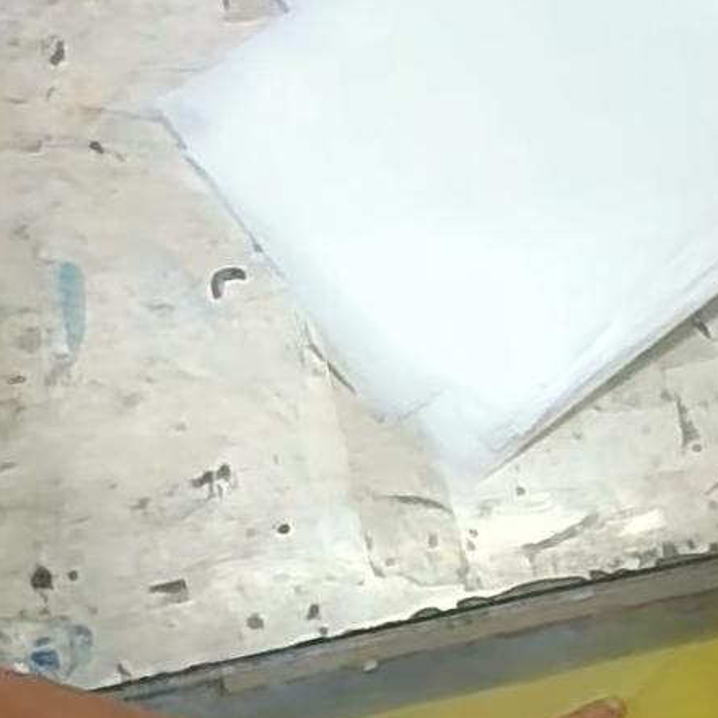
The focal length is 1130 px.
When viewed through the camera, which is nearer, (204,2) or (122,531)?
(122,531)

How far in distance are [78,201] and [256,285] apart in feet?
0.372

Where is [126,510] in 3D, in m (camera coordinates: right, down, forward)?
(-0.115, 0.076, 0.568)

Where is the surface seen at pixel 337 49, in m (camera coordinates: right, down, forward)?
(-0.011, -0.181, 0.688)

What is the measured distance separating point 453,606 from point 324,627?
6.3 cm

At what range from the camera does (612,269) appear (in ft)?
1.995

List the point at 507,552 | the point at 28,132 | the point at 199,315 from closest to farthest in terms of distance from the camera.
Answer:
the point at 507,552 → the point at 199,315 → the point at 28,132

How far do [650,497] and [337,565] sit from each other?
0.161 meters

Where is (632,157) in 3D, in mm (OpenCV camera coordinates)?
(154, -112, 634)

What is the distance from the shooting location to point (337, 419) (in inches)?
23.25

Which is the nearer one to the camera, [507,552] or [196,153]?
[507,552]

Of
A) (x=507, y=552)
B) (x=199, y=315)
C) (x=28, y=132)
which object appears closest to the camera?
(x=507, y=552)

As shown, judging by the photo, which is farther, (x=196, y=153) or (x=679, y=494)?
(x=196, y=153)

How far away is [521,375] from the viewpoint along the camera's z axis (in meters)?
0.588

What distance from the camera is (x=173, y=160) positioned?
2.188 ft

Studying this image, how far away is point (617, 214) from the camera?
24.53 inches

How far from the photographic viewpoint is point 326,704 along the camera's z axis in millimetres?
543

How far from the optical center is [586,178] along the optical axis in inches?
24.90

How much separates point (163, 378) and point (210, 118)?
0.547 ft

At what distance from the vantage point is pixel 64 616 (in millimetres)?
542

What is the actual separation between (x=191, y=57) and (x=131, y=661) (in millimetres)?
367

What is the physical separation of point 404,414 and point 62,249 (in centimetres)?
21.0

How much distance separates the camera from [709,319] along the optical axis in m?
0.599
